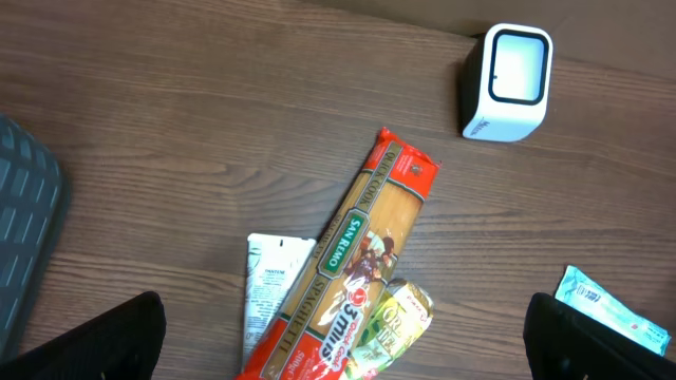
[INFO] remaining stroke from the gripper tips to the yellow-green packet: 179 mm
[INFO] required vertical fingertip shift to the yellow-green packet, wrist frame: down by 194 mm
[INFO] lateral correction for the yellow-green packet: right
